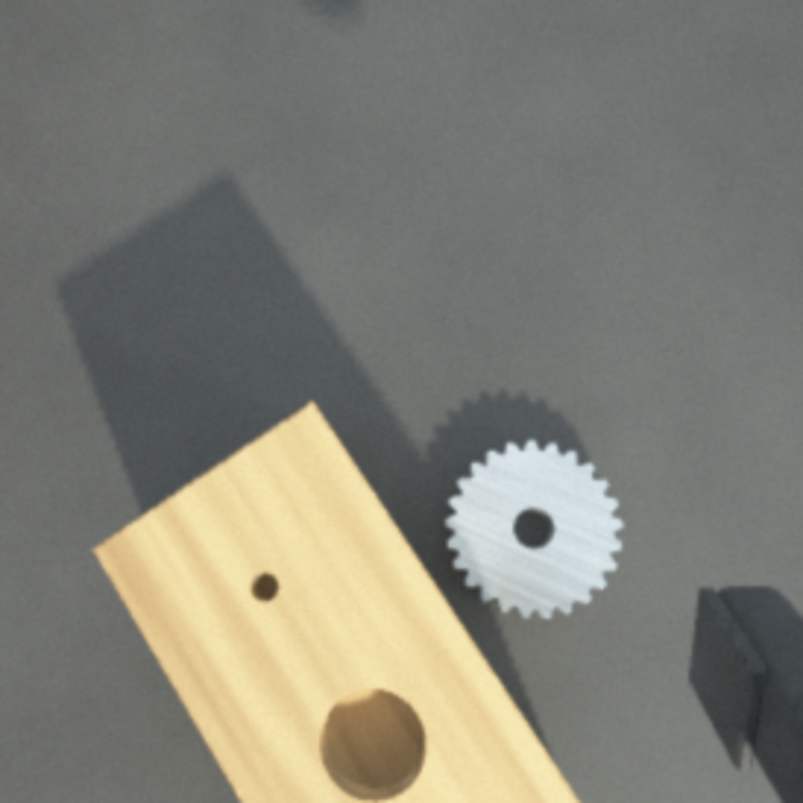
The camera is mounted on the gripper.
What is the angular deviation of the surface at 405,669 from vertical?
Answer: 90°
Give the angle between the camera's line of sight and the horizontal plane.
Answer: 81°
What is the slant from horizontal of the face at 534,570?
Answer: 0°
